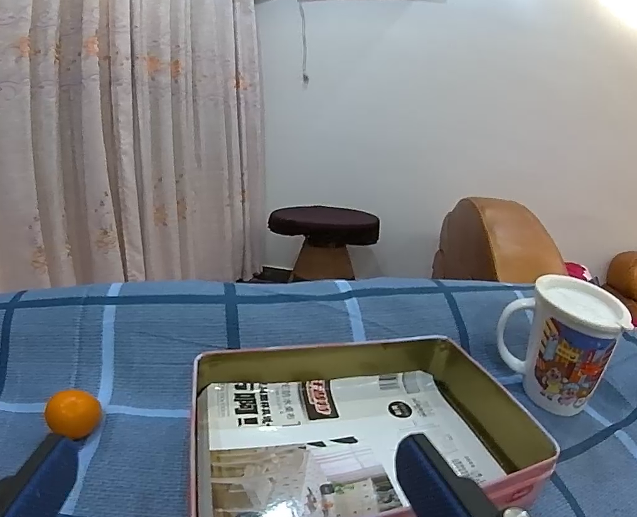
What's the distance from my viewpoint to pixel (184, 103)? About 1713 mm.
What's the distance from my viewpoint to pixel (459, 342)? About 340 mm.
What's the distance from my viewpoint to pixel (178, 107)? About 1673 mm.
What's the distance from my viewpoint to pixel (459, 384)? About 282 mm.
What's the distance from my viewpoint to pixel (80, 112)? About 1081 mm.
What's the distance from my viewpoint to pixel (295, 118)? About 2490 mm.
